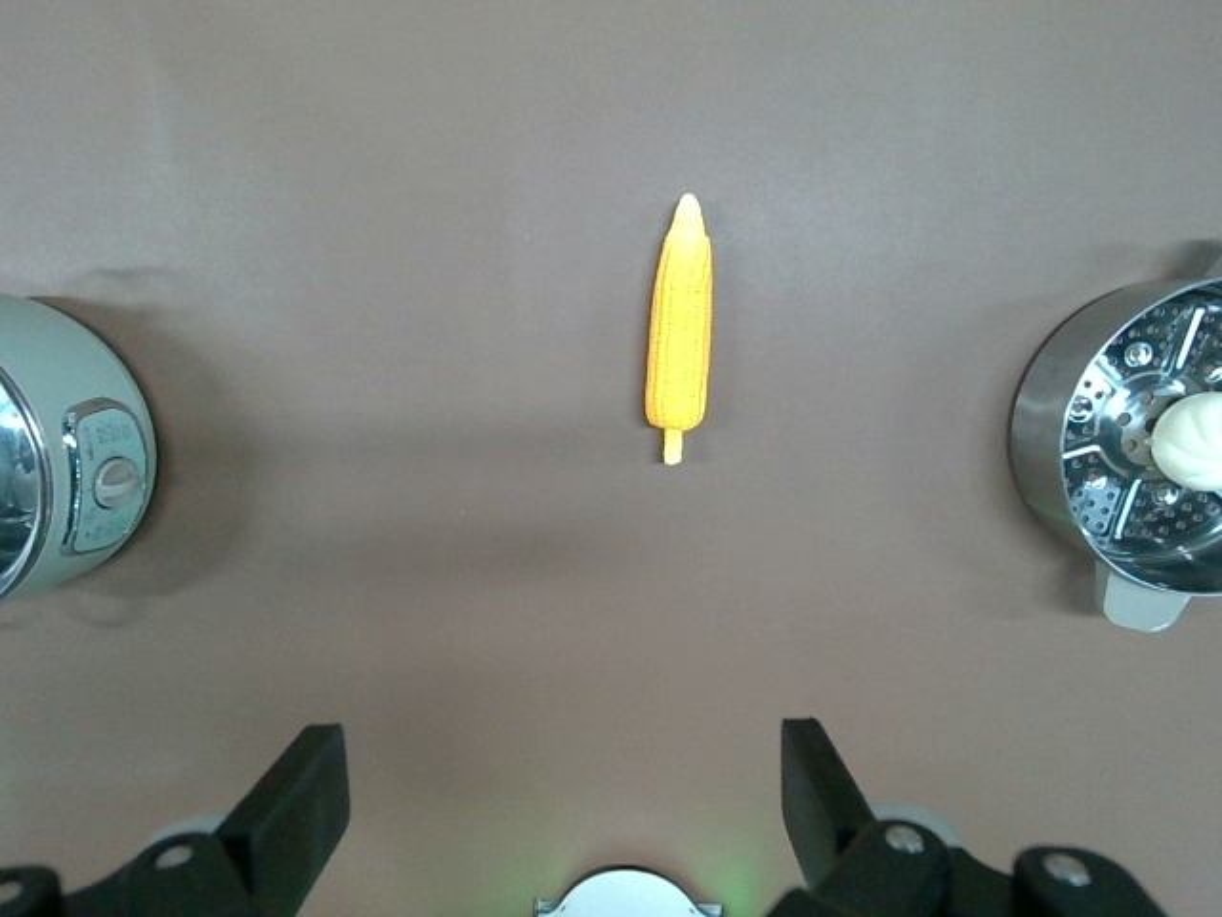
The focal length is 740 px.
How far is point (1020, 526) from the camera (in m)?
0.633
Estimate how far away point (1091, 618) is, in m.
0.647
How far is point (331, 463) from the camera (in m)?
0.647
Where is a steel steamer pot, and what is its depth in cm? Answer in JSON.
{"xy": [1041, 413], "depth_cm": 57.8}
